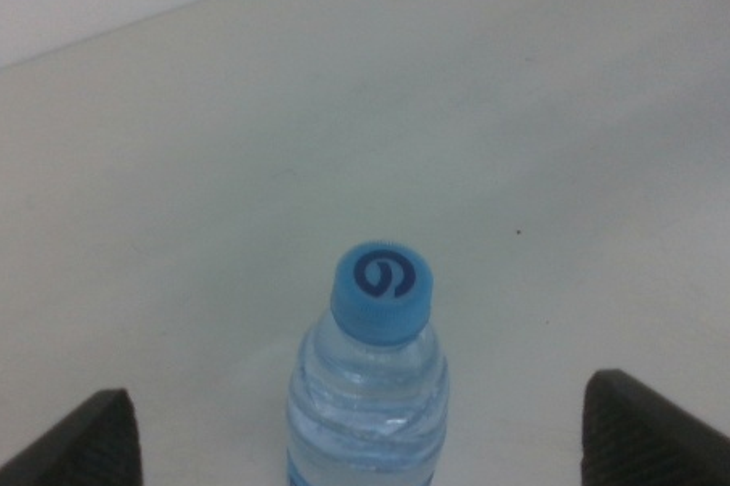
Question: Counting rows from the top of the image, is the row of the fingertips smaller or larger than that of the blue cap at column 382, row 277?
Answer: larger

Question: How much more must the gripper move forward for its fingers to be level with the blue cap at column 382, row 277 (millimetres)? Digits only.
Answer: 109

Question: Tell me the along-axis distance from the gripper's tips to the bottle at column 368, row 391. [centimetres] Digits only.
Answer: 11.6

